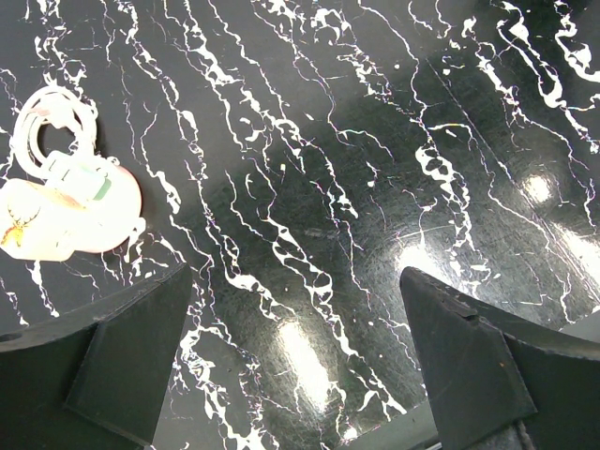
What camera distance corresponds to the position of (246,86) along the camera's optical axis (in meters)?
0.394

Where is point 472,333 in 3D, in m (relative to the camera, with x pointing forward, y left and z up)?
(0.091, -0.043, -0.026)

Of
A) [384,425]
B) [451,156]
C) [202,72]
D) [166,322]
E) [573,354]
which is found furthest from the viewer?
[202,72]

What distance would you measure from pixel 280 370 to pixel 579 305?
0.271 m

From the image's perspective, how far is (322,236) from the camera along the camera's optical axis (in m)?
0.357

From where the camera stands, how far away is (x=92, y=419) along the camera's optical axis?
80 mm

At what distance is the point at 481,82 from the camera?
13.94 inches

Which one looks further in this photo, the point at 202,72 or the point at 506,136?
the point at 202,72

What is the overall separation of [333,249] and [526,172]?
193 mm

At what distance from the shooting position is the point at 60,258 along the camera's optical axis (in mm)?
351

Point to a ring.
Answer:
(92, 123)

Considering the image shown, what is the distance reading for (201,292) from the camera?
0.368 meters

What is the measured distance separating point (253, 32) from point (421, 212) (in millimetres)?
269

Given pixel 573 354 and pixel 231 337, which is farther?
pixel 231 337

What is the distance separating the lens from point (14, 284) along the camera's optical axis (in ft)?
1.324

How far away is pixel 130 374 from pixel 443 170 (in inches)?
12.73

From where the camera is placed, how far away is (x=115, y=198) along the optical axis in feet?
1.213

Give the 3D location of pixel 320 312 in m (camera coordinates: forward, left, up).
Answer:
(0.346, -0.018, -0.080)
